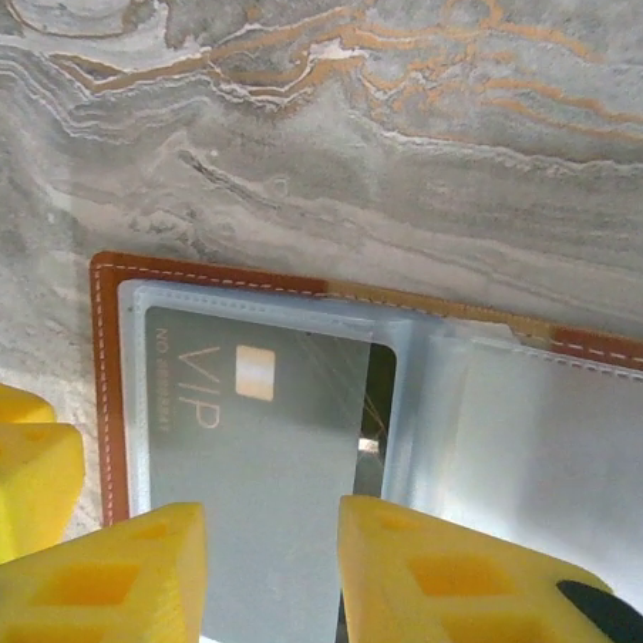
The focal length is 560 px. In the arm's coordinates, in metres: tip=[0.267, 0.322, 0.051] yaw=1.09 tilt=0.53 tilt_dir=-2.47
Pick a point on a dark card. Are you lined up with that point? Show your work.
Dark card: pixel (379, 386)
Spot straight below the gripper: (330, 458)
Offset right in the image ≈ 0.010 m
Offset up in the image ≈ 0.018 m
Image right, in the arm's axes = (cos(yaw), sin(yaw)) = (cos(1.09), sin(1.09)) = (0.462, 0.887)
Image up, in the arm's axes = (-sin(yaw), cos(yaw)) = (-0.887, 0.462)
Move = offset right · image right + offset up · image up = 0.010 · (0.462, 0.887) + 0.018 · (-0.887, 0.462) = (-0.011, 0.017) m
New position = tip + move = (0.267, 0.322) + (-0.011, 0.017) = (0.256, 0.339) m
Distance to move = √((-0.011)² + 0.017²) = 0.02025 m
Lined up (within 0.02 m)? 0.02025 ≥ 0.02, so no
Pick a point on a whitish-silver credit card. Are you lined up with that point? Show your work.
Whitish-silver credit card: pixel (251, 457)
Spot straight below the gripper: (330, 458)
Offset right in the image ≈ -0.019 m
Offset up in the image ≈ -0.004 m
Image right, in the arm's axes = (cos(yaw), sin(yaw)) = (cos(1.09), sin(1.09)) = (0.462, 0.887)
Image up, in the arm's axes = (-sin(yaw), cos(yaw)) = (-0.887, 0.462)
Move = offset right · image right + offset up · image up = -0.019 · (0.462, 0.887) + (-0.004) · (-0.887, 0.462) = (-0.005, -0.019) m
New position = tip + move = (0.267, 0.322) + (-0.005, -0.019) = (0.262, 0.303) m
Distance to move = √((-0.005)² + (-0.019)²) = 0.01965 m
Lined up (within 0.02 m)? 0.01965 < 0.02, so yes
